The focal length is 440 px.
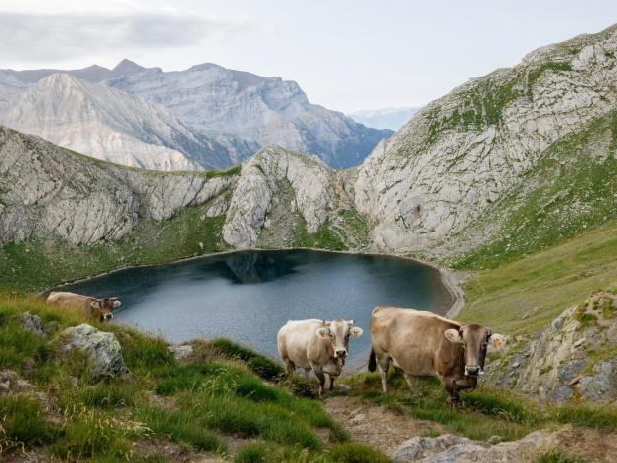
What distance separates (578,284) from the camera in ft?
169

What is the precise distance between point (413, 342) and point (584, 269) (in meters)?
55.4

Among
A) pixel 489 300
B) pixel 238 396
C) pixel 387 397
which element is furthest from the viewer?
pixel 489 300

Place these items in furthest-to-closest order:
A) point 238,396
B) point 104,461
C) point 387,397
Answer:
point 387,397 > point 238,396 > point 104,461

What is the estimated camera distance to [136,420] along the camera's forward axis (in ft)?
25.1

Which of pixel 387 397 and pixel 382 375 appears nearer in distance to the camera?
pixel 387 397

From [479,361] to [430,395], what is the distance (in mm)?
2339

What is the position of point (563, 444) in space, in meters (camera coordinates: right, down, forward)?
(5.12, 4.28, 8.99)

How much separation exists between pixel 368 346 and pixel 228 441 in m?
52.9

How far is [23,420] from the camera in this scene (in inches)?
261

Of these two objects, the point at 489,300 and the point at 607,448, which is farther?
the point at 489,300

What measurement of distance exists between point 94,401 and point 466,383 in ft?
36.1

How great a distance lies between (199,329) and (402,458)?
66802 millimetres

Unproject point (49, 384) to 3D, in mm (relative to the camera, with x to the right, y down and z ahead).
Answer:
(-5148, 3031, 8632)

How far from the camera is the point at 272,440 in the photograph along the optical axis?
8483mm

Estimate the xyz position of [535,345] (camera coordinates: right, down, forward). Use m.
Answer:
(13.96, 7.03, 27.62)

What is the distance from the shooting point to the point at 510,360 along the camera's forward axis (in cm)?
2897

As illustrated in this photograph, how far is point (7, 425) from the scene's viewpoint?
21.2 feet

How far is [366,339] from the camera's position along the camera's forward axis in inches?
2442

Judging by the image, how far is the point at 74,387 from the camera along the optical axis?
8.72 meters

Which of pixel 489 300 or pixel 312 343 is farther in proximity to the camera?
pixel 489 300

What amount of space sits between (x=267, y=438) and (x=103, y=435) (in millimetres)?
3159

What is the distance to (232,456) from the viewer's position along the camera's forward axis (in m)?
7.44
